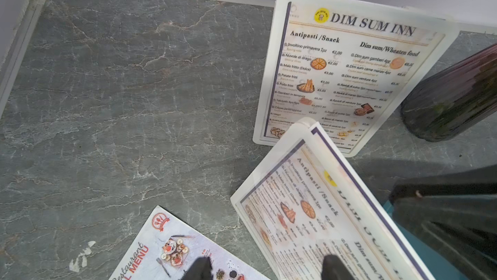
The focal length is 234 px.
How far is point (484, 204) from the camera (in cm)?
10.6
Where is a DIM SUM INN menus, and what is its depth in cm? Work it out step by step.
Pixel: (351, 77)
Opposite edges: (265, 61), (413, 89)
Apparent size = √((413 − 265)² + (89 − 61)²) = 151 px
Actual size ≈ 16.9 cm
Distance from the camera = focal length × actual size / apparent size = 234 × 16.9 / 151 = 26.2 cm
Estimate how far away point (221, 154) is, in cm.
36.3
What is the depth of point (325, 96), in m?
0.284
